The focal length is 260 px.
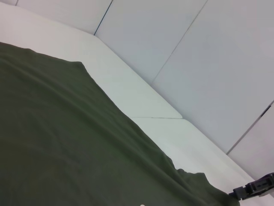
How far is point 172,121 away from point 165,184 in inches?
13.76

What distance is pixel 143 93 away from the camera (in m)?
0.88

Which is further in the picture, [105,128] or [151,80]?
[151,80]

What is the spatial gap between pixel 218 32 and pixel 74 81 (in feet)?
1.65

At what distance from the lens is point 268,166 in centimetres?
75.6

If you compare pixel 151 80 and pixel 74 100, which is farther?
pixel 151 80

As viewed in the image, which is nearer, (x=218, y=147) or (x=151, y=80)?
(x=218, y=147)

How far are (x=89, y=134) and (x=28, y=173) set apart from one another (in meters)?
0.16

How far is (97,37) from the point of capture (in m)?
1.15

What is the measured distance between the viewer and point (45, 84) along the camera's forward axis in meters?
0.54

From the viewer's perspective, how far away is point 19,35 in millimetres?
684

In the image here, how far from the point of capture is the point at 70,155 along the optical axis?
399 mm

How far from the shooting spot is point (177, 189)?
475mm

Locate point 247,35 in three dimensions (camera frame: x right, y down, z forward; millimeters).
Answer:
(344, -209, 795)

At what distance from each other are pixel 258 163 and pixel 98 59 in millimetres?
605

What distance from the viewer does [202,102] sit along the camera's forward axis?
2.887 feet

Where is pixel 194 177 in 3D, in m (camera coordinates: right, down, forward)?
(0.129, 0.155, 0.561)
